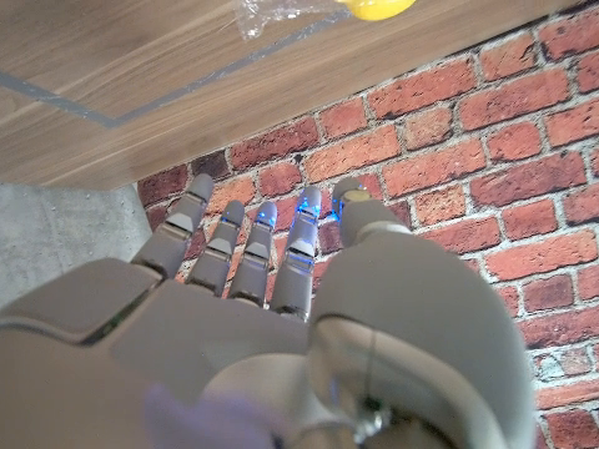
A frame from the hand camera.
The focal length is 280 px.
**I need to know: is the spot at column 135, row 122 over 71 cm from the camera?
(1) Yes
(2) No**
2

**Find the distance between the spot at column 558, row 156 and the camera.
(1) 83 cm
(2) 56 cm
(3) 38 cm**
2

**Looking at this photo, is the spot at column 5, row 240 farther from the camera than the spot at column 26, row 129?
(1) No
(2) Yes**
2

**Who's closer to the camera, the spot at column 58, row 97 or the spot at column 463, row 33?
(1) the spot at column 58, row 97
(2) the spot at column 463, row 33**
1

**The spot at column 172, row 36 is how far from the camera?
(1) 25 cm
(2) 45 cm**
1

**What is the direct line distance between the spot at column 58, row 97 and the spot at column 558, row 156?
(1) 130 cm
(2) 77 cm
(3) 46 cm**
2

